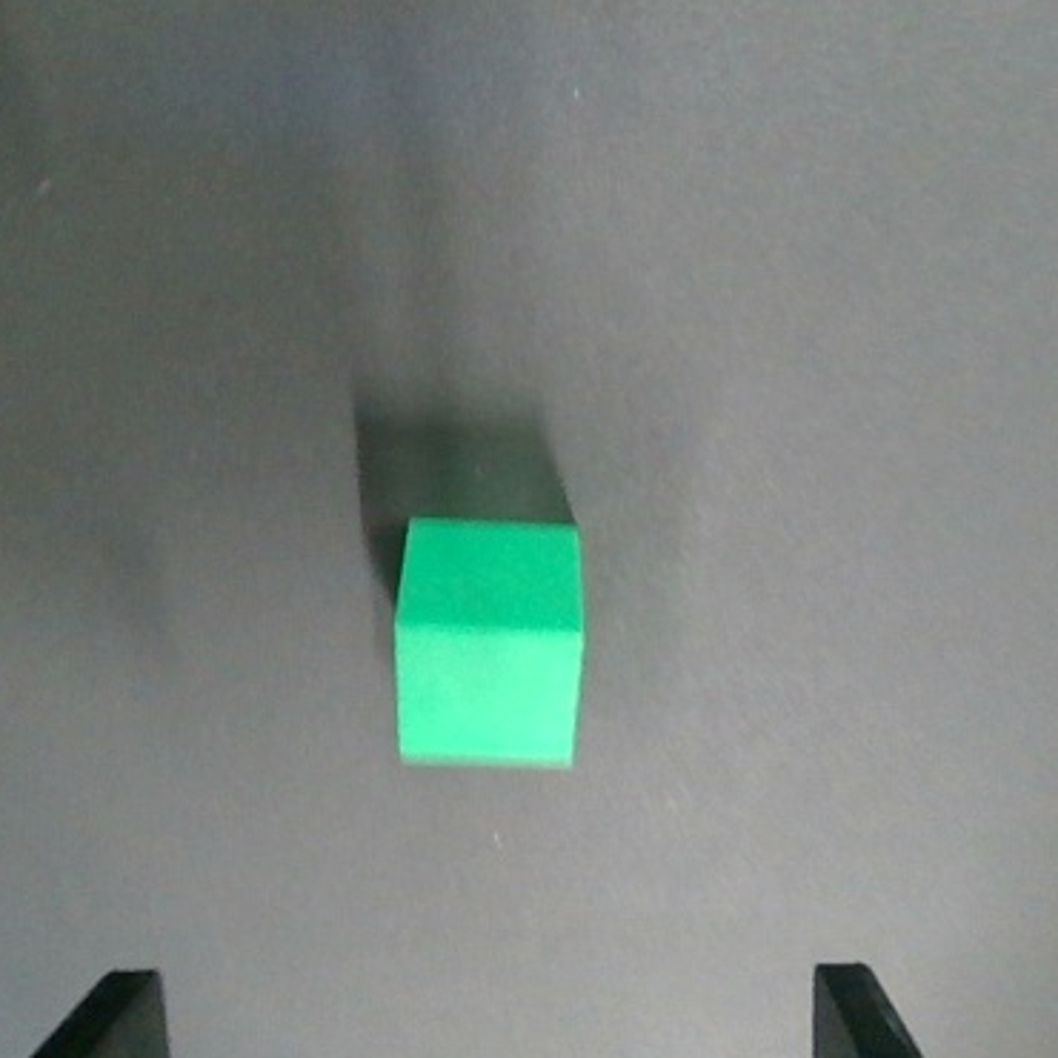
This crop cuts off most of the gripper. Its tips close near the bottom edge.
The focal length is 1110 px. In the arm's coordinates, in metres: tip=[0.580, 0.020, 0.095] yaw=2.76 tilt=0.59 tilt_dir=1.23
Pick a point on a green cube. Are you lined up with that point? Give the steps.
Green cube: pixel (487, 601)
Going straight down, the gripper lands at: (497, 730)
Offset right in the picture ≈ 0.000 m
Offset up in the picture ≈ 0.025 m
Picture right, in the arm's axes = (cos(yaw), sin(yaw)) = (cos(2.76), sin(2.76)) = (-0.928, 0.372)
Picture up, in the arm's axes = (-sin(yaw), cos(yaw)) = (-0.372, -0.928)
Move = offset right · picture right + offset up · picture up = 0.000 · (-0.928, 0.372) + 0.025 · (-0.372, -0.928) = (-0.009, -0.023) m
Goal = tip + move = (0.580, 0.020) + (-0.009, -0.023) = (0.571, -0.003) m
Length of the move = √((-0.009)² + (-0.023)²) = 0.025 m
Lined up (within 0.02 m)? 0.025 ≥ 0.02, so no
